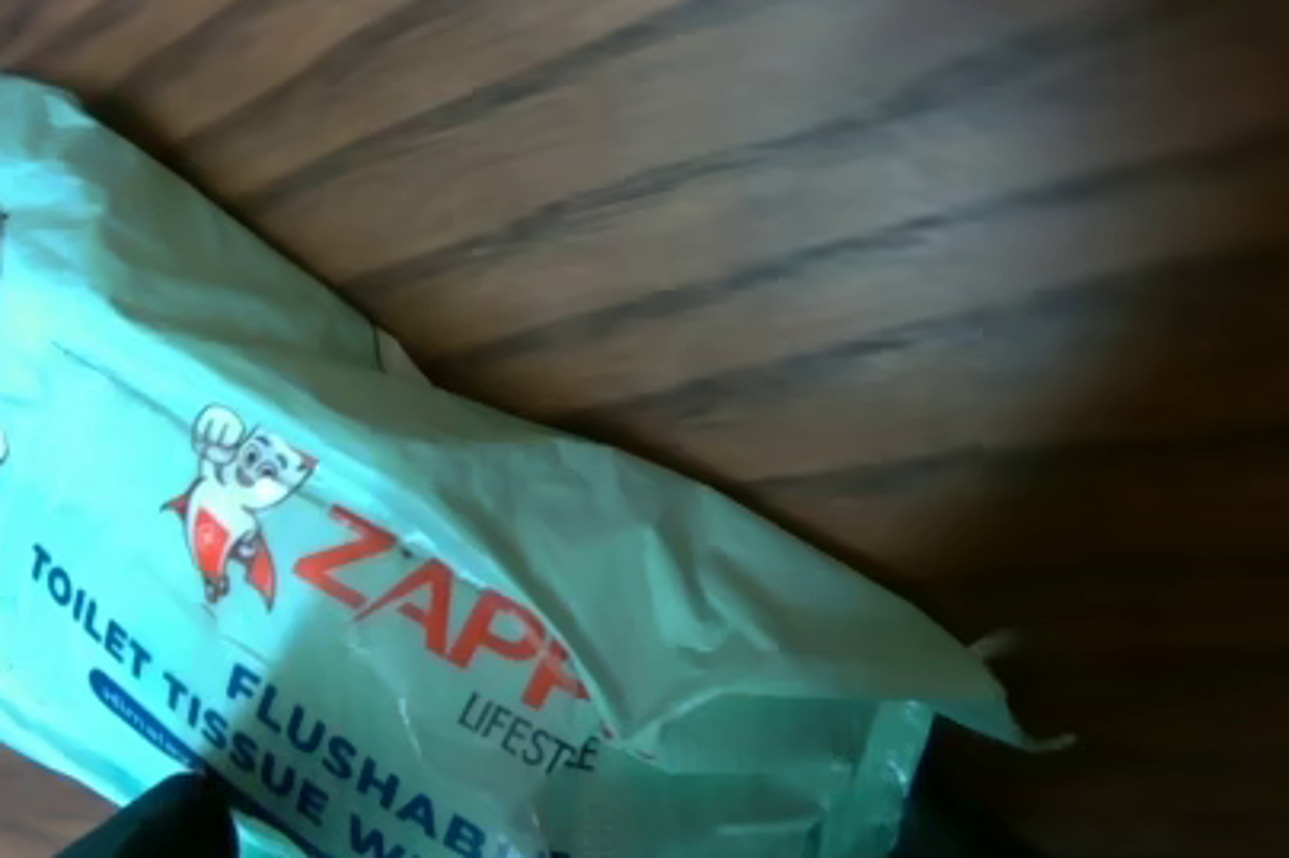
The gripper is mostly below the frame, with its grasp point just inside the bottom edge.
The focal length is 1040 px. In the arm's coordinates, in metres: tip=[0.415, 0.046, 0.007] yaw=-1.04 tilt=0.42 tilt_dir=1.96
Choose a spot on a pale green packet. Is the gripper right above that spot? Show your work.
Pale green packet: at (224, 556)
Spot straight below the gripper: (562, 831)
Error right in the image ≈ -0.030 m
Error up in the image ≈ 0.024 m
Image right, in the arm's axes = (cos(yaw), sin(yaw)) = (cos(-1.04), sin(-1.04)) = (0.506, -0.862)
Image up, in the arm's axes = (-sin(yaw), cos(yaw)) = (0.862, 0.506)
Move = error right × image right + error up × image up = -0.030 × (0.506, -0.862) + 0.024 × (0.862, 0.506) = (0.006, 0.038) m
Goal = tip + move = (0.415, 0.046) + (0.006, 0.038) = (0.421, 0.084) m
Length of the move = √(0.006² + 0.038²) = 0.038 m
Lined up (within 0.02 m)? 0.038 ≥ 0.02, so no
